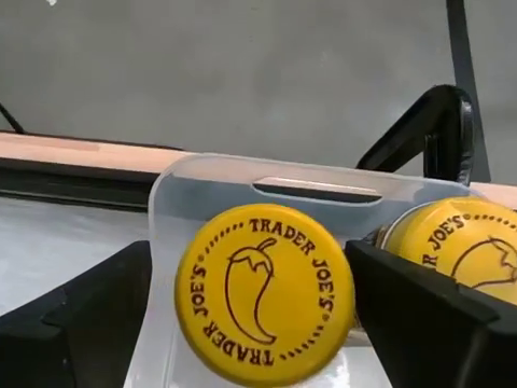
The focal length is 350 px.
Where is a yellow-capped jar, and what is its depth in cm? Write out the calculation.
Location: (265, 293)
Opposite edges: (175, 295), (353, 295)
Apparent span = 353 - 175 = 178 px
Physical span ≈ 4.7 cm
Distance = focal length × physical span / apparent span = 350 × 4.7 / 178 = 9.2 cm
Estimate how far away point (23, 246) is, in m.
0.212
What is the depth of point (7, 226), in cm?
21.5
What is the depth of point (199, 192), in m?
0.149
